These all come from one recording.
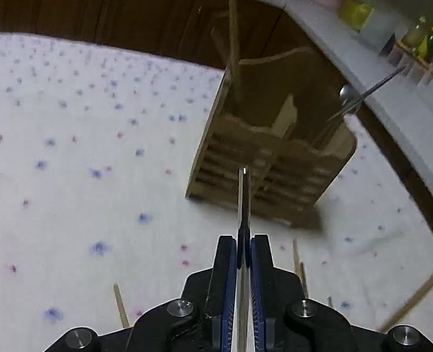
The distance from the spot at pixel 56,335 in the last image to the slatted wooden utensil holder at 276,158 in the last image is 260 mm.
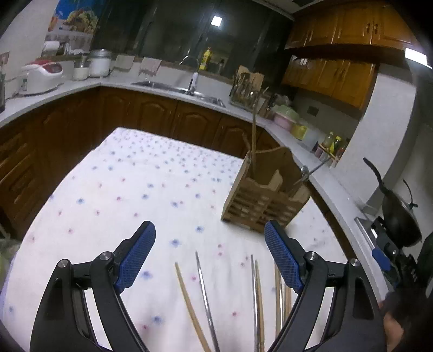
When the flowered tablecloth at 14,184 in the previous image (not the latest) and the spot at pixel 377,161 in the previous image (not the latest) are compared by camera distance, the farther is the spot at pixel 377,161 in the previous image (not the latest).
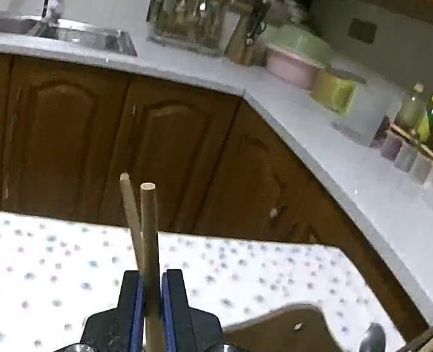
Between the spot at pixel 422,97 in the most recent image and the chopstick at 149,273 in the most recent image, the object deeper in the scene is the spot at pixel 422,97 in the most recent image.
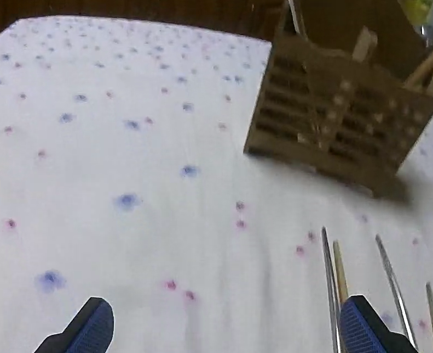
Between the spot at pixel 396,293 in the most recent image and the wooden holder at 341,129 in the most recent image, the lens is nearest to the spot at pixel 396,293 in the most recent image.
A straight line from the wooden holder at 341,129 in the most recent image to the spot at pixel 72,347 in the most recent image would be 253 mm long.
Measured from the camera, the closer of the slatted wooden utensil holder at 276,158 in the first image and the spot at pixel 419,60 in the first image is the slatted wooden utensil holder at 276,158 in the first image.
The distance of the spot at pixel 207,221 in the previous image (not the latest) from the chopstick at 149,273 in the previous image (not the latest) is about 1226 mm.
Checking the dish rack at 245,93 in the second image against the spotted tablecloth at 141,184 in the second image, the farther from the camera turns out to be the dish rack.
